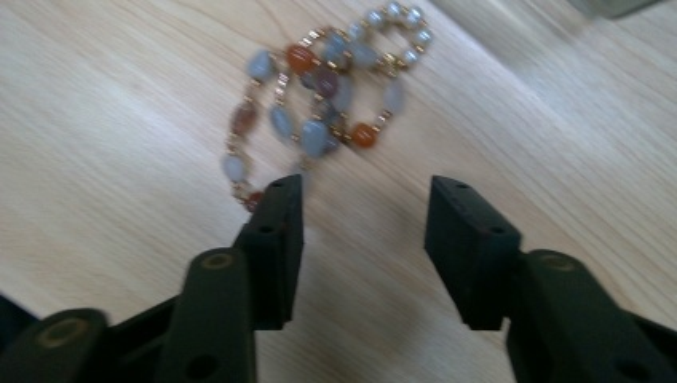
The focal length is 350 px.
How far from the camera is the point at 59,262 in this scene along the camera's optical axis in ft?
0.413

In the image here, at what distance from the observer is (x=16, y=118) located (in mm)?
119

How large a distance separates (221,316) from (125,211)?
0.087 meters

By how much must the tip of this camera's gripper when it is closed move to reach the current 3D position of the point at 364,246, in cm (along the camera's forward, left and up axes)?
(0.8, -0.1, -1.1)

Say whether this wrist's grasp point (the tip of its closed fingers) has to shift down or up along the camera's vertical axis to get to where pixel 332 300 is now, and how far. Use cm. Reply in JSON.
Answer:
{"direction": "down", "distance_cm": 3.1}

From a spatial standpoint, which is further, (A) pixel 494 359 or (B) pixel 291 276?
(A) pixel 494 359

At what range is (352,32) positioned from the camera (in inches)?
4.32

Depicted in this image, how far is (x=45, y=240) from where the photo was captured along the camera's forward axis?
0.125 metres

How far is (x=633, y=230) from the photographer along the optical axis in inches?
4.56

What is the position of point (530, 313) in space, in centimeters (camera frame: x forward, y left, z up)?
(6.2, -3.5, -2.2)

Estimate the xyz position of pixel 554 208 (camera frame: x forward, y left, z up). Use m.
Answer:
(0.116, -0.073, -0.005)

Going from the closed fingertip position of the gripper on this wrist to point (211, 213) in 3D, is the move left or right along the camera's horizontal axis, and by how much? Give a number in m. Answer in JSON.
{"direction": "left", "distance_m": 0.053}

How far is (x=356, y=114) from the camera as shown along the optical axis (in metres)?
0.113

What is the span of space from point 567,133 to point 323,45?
0.084 m

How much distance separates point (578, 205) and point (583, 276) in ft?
0.208

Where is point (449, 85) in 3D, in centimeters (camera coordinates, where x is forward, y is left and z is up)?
(11.1, -3.6, 3.4)

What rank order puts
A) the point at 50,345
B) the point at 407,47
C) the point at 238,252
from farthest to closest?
the point at 407,47, the point at 238,252, the point at 50,345

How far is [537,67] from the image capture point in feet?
0.358

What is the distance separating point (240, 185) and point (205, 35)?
0.164 feet

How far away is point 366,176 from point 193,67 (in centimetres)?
6.7

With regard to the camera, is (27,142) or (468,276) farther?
(27,142)

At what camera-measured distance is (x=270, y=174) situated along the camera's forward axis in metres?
0.118

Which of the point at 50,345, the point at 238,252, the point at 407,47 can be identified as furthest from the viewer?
the point at 407,47

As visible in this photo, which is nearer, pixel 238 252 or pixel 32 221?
pixel 238 252

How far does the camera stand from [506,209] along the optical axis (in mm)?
116

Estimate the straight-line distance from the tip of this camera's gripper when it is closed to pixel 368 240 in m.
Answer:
0.011

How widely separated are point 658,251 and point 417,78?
0.101 m
